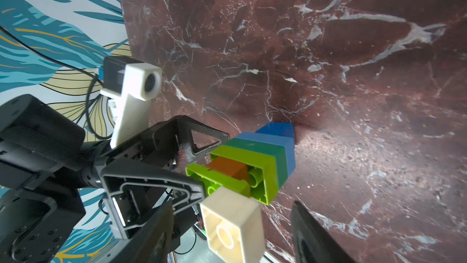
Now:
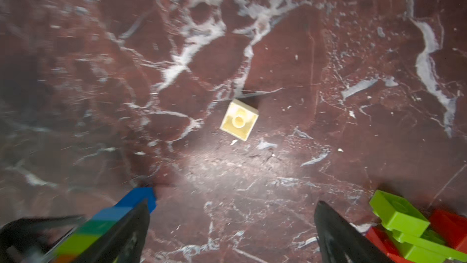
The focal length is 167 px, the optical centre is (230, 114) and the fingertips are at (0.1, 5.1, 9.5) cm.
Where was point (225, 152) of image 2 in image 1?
out of view
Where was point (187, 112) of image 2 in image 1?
[405, 14]
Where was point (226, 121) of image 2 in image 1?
out of view
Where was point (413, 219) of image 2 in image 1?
out of view
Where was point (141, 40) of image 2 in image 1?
out of view
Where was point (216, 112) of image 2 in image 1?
out of view
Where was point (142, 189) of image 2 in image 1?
[282, 124]
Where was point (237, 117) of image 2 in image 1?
out of view
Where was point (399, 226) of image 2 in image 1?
out of view
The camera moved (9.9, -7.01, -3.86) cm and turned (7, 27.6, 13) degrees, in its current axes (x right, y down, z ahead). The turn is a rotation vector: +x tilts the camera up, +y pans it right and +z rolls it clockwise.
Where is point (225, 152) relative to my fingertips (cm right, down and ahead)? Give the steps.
In image 1: out of view, so can't triangulate
Depth ≈ 22.0 cm
Right of the camera ≈ -0.7 cm
Down from the camera ≈ 4.6 cm
From the fingertips = (right, down, depth) - fingertips = (-0.7, 4.6, 22.0) - (0.1, 5.1, 9.5) = (-0.8, -0.5, 12.5) cm
Would the fingertips close on that exact spot? no
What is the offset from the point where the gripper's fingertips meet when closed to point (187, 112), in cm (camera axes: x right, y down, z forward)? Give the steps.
In image 1: (405, 14)
Lens distortion: small
With the camera's turn undone = (405, 14) rotated by (-7, -27.6, -13) degrees = (267, 42)
Disparity in x = 267 - 187 = 80 px
Pixels from centre = 267 - 230 = 37 px
Depth = (focal length × move right - pixels from centre × move ahead) / disparity = (167 × 9.9 - 37 × (-3.86)) / 80 = (1653.3 - (-142.82)) / 80 = 1796.12 / 80 = 22.5 cm
Right of the camera = (x - centre x) × depth / focal length = (187 - 230) × 22.5 / 167 = -5.8 cm
Down from the camera = (y - centre y) × depth / focal length = (112 - 114) × 22.5 / 167 = -0.3 cm
From the fingertips = (right, down, depth) - fingertips = (-5.8, -0.3, 22.5) - (0.1, 5.1, 9.5) = (-5.9, -5.4, 13.0) cm
Would the fingertips close on that exact spot? no
